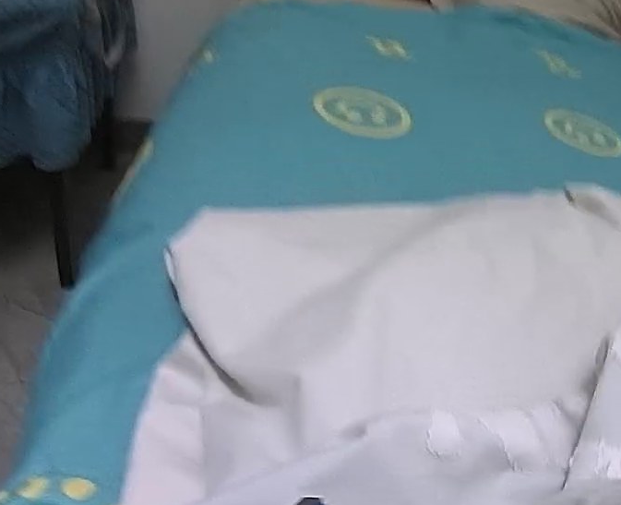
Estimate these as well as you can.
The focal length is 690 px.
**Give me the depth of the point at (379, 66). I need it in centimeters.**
The camera is separated from the point at (379, 66) by 64.0 cm.

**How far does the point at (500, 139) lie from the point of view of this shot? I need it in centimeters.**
The camera depth at the point at (500, 139) is 52.9 cm.

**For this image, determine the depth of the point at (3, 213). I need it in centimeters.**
By my estimate, the point at (3, 213) is 107.9 cm from the camera.

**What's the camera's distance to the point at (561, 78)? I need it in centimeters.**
The point at (561, 78) appears at a camera distance of 70.1 cm.

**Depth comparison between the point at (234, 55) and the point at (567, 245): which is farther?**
Seen from the camera, of the point at (234, 55) and the point at (567, 245) the further one is the point at (234, 55).

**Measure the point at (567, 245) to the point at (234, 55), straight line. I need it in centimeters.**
The 3D distance between the point at (567, 245) and the point at (234, 55) comes to 43.1 cm.

